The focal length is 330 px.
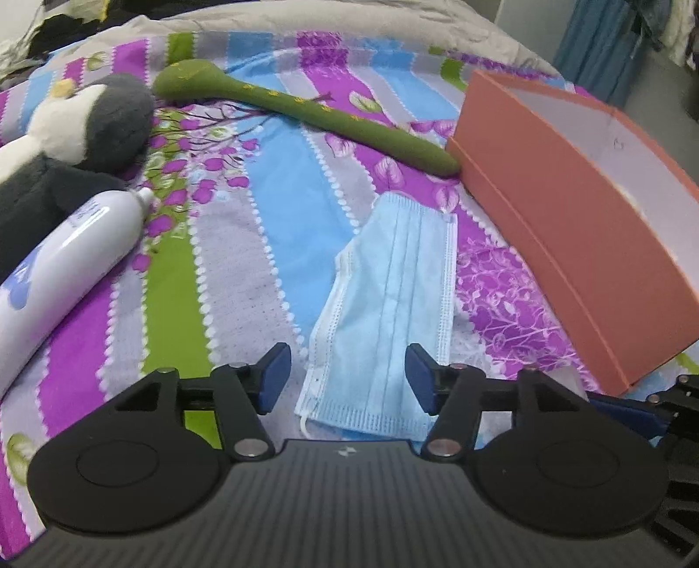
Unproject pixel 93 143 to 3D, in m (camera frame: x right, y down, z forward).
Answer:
(-0.237, -0.122, 0.216)

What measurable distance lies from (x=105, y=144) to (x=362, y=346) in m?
0.293

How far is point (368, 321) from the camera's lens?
0.685ft

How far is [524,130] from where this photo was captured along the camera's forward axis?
232 millimetres

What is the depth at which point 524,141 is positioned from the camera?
23.7 centimetres

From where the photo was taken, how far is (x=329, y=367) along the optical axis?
0.191 m

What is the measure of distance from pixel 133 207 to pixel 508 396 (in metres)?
0.287

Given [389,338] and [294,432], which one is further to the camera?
[389,338]

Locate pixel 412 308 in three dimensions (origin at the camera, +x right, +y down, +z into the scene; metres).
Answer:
(0.044, 0.023, 0.227)

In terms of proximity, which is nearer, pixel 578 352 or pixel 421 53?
pixel 578 352

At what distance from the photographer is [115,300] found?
0.214m

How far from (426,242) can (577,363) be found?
0.155 metres

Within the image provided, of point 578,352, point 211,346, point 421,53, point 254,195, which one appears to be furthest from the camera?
point 421,53

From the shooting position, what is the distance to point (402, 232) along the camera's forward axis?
0.803 feet

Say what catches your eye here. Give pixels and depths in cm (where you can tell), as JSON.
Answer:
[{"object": "blue face mask", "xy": [393, 306], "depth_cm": 22.3}, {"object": "white spray bottle", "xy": [65, 261]}, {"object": "green plush snake", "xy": [305, 109], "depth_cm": 34.7}, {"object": "grey penguin plush", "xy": [74, 144]}]

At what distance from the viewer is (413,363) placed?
130 millimetres

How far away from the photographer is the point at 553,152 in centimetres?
21.0

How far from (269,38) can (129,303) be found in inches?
18.71
